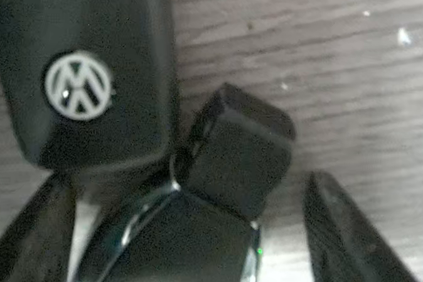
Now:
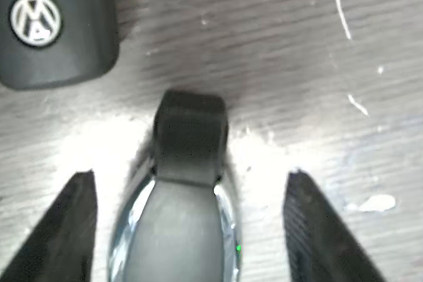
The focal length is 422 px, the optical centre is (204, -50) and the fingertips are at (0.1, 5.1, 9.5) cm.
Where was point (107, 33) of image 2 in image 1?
[167, 103]
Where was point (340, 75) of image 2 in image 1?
out of view
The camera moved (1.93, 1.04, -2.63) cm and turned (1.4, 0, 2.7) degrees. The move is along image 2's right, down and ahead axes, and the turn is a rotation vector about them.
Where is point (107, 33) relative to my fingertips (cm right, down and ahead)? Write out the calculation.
In image 1: (167, 103)
Lens distortion: small
Without the rotation = (167, 103) rotated by (-1.4, 0, -2.7) degrees = (174, 116)
Disparity in y = 116 − 33 = 83 px
Pixels from centre = 116 − (-50) = 166 px
Depth = (focal length × move down − pixels from centre × move ahead) ÷ disparity = (422 × 1.04 − 166 × (-2.63)) ÷ 83 = (438.88 − (-436.58)) ÷ 83 = 875.46 ÷ 83 = 10.5 cm
Right of the camera ≈ -2.4 cm
Down from the camera ≈ 1.9 cm
From the fingertips = (right, down, depth) − fingertips = (-2.4, 1.9, 10.5) − (0.1, 5.1, 9.5) = (-2.5, -3.2, 1.0) cm
If I closed now, would that point be between the fingertips? no
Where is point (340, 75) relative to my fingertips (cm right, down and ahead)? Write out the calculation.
In image 1: out of view, so can't triangulate
Estimated depth ≈ 11.9 cm
Right of the camera ≈ 3.8 cm
Down from the camera ≈ 3.3 cm
From the fingertips = (right, down, depth) − fingertips = (3.8, 3.3, 11.9) − (0.1, 5.1, 9.5) = (3.7, -1.8, 2.4) cm
If I closed now, would that point be between the fingertips? no
